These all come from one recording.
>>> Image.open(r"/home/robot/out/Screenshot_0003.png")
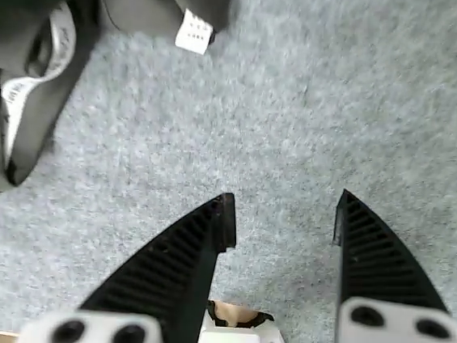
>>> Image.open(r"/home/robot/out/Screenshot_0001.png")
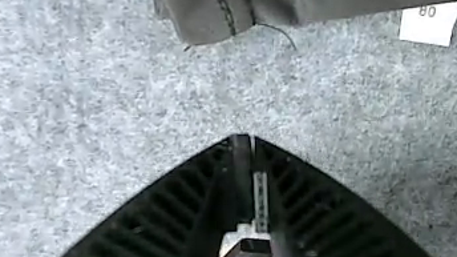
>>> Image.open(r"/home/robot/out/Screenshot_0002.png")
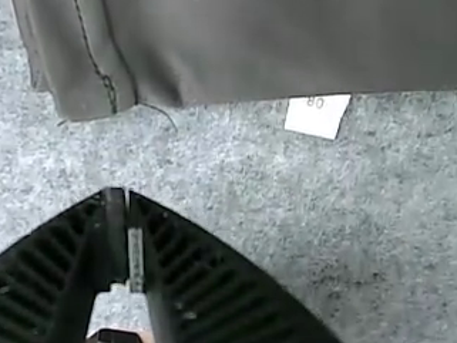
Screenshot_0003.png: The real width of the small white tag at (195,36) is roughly 1.4 cm.
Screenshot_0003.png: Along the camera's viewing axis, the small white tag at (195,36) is 15.1 cm out.
